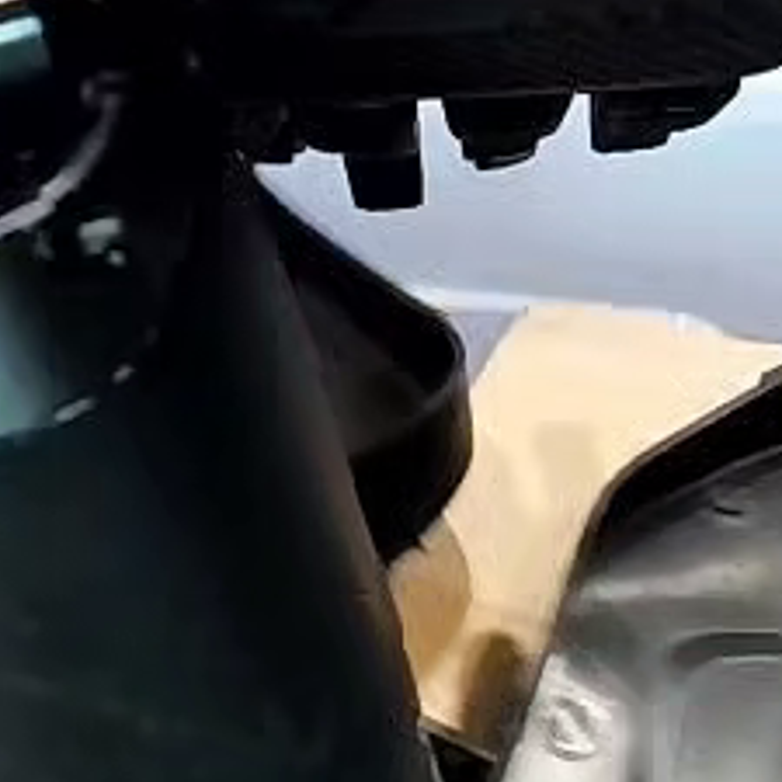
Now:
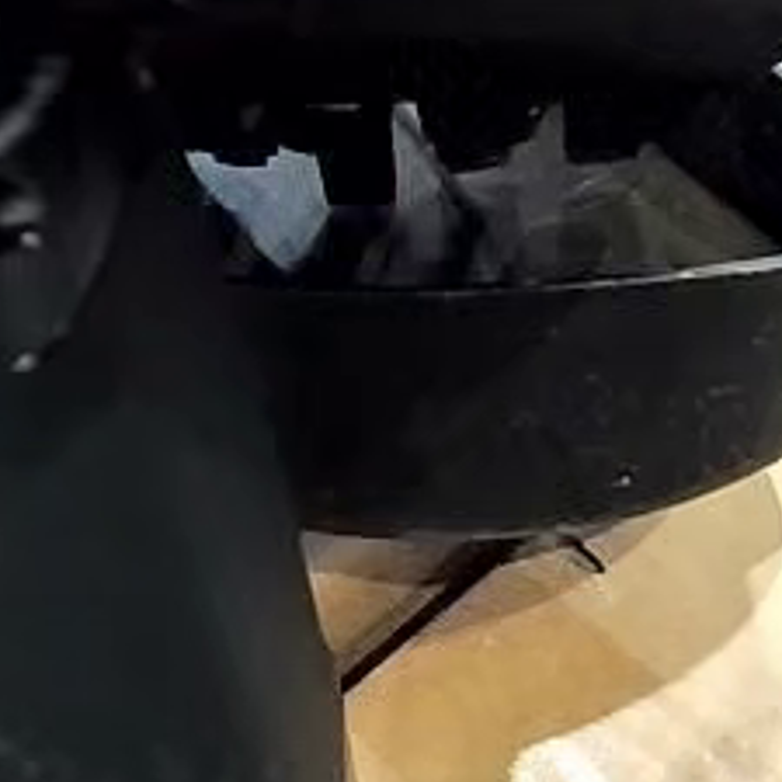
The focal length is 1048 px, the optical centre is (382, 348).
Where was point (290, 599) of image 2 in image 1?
on the gripper
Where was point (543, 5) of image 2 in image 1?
on the gripper
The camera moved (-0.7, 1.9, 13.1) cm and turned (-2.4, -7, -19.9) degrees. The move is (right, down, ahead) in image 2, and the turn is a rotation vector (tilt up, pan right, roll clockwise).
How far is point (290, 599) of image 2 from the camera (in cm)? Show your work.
Same point in image 1: it moves with the camera, so can't triangulate
Estimated depth ~ 6.9 cm
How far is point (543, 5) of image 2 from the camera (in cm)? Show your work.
Same point in image 1: it moves with the camera, so can't triangulate
Estimated depth ~ 6.3 cm
